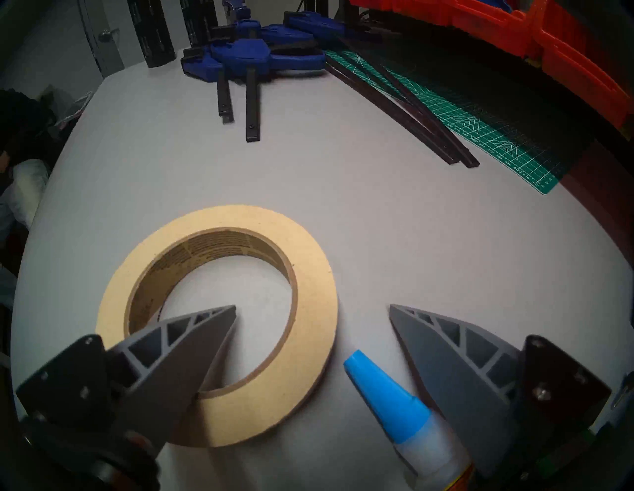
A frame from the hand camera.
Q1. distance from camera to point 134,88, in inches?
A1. 14.1

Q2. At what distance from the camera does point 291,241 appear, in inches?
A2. 4.7

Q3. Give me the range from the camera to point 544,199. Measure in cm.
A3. 16.5

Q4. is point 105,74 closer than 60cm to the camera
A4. No.

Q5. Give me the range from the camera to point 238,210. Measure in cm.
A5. 13.3

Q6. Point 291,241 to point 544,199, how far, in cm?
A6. 20.8

